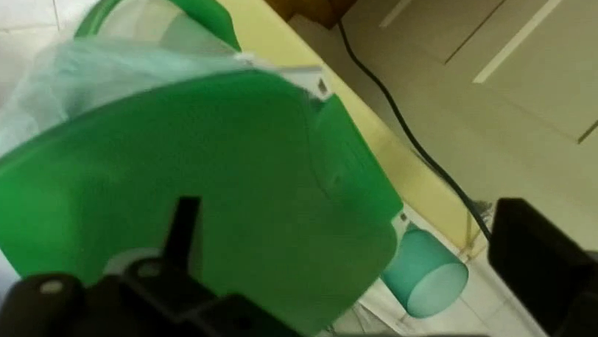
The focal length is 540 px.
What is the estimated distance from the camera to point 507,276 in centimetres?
15.8

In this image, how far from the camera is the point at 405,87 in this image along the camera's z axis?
128.9 cm

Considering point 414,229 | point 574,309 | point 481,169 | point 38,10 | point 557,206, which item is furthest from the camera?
point 481,169

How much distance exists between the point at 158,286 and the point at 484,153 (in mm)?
1046

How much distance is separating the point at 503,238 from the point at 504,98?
3.388 feet

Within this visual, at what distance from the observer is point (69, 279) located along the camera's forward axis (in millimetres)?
106

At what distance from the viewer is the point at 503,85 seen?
1133 millimetres

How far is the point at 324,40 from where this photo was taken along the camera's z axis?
1.503 meters

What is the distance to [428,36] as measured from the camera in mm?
1323

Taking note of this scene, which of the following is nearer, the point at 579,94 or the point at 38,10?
the point at 38,10

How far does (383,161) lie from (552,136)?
0.499 metres

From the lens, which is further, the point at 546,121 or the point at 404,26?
the point at 404,26

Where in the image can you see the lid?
[209,165]

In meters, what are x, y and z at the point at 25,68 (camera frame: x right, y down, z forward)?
(-0.228, -0.084, 0.429)

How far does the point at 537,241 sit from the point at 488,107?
104.8cm

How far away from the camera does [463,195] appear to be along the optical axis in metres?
0.790

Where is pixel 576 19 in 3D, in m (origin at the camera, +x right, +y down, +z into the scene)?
(0.532, -0.289, 1.106)

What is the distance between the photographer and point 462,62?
122.3 cm
